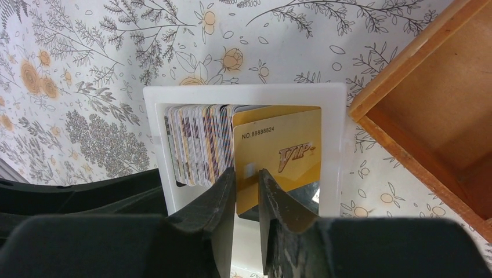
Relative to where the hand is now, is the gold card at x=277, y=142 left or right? right
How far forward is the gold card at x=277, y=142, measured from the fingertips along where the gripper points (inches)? 0.3 inches
